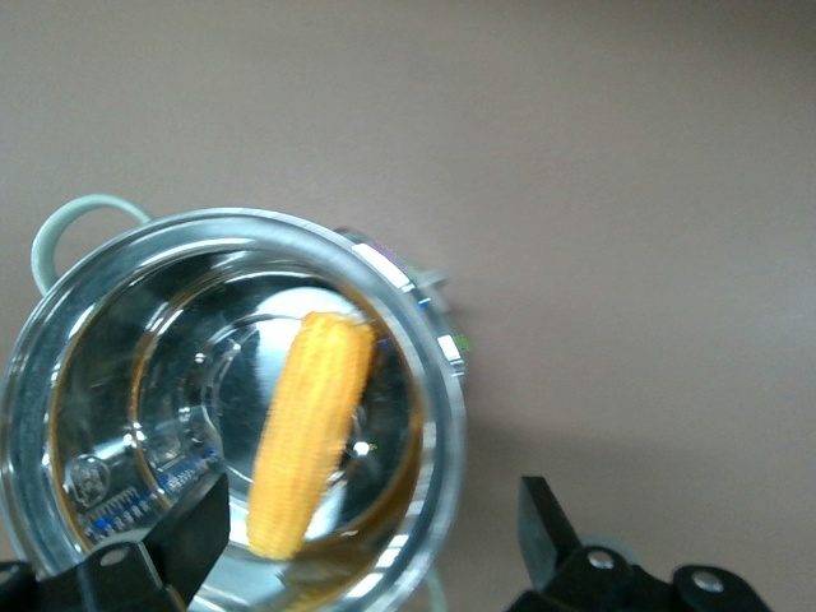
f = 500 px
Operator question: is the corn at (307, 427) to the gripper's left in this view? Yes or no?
Yes.

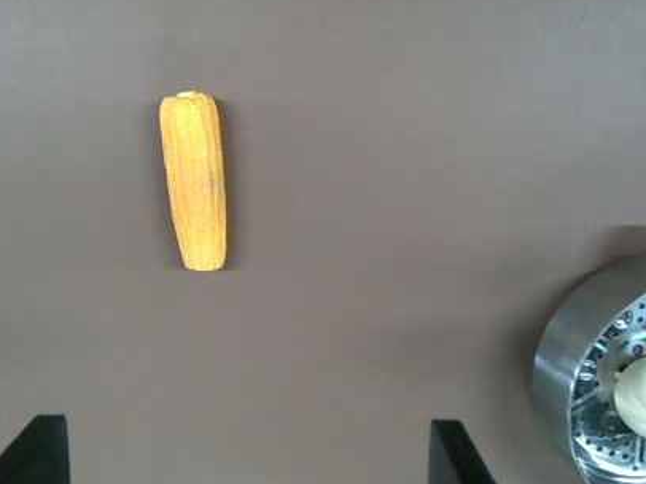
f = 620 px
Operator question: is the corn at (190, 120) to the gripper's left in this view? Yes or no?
Yes.

